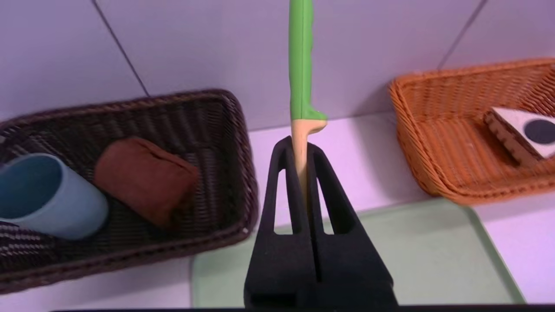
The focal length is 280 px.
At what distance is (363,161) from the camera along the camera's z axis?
431 mm

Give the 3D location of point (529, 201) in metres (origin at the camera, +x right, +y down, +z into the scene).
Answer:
(0.362, 0.063, 0.396)

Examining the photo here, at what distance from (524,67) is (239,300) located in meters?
0.52

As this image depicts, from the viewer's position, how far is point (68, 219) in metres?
0.30

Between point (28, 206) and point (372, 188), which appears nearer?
point (28, 206)

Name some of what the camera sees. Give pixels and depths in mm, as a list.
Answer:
- slotted spoon (302,64): 123 mm

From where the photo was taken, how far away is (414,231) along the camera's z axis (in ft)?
1.22

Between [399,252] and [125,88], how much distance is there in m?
0.40

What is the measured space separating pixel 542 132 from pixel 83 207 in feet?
1.93

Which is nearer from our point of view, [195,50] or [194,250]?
[194,250]

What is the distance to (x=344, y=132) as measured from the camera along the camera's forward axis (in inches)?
18.11

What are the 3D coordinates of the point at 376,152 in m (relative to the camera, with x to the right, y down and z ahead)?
(0.157, -0.008, 0.439)

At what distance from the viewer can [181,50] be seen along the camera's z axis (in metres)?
0.30

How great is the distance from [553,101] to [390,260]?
37.1cm

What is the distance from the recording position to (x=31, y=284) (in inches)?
10.08

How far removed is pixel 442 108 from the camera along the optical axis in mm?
444

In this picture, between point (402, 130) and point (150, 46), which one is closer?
point (150, 46)

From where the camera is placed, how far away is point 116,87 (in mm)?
332
